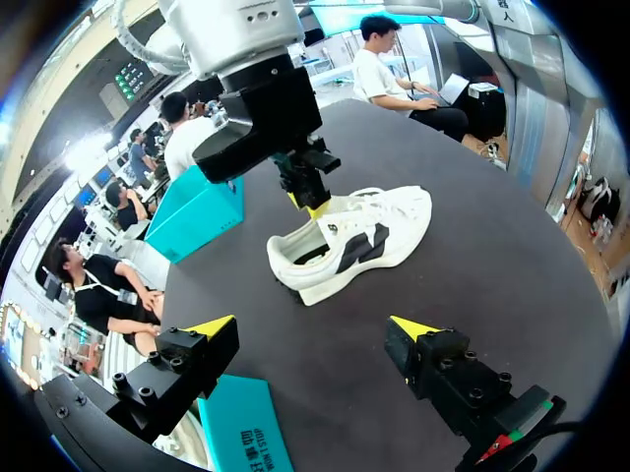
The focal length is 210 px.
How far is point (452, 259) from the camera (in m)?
0.282
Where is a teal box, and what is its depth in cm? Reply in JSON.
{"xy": [198, 210], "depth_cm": 48.1}
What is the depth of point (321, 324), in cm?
30.6
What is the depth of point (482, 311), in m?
0.214
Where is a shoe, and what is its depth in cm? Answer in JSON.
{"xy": [370, 228], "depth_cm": 28.3}
